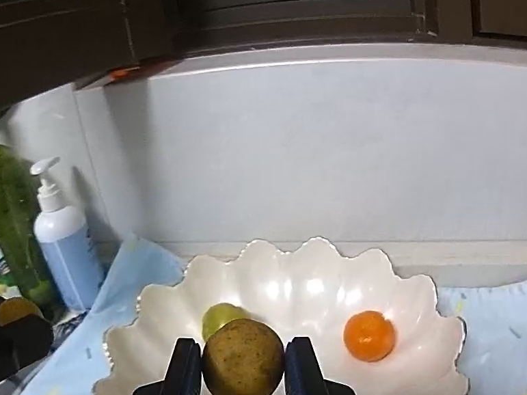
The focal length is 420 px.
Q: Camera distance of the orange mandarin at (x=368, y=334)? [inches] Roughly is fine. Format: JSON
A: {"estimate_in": 13}
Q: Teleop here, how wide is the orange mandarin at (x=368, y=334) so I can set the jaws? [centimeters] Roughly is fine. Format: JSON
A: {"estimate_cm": 4}
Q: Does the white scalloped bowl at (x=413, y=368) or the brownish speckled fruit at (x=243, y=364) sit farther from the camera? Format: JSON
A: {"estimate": "white scalloped bowl"}
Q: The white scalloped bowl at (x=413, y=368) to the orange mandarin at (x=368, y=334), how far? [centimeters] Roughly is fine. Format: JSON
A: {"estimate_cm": 5}
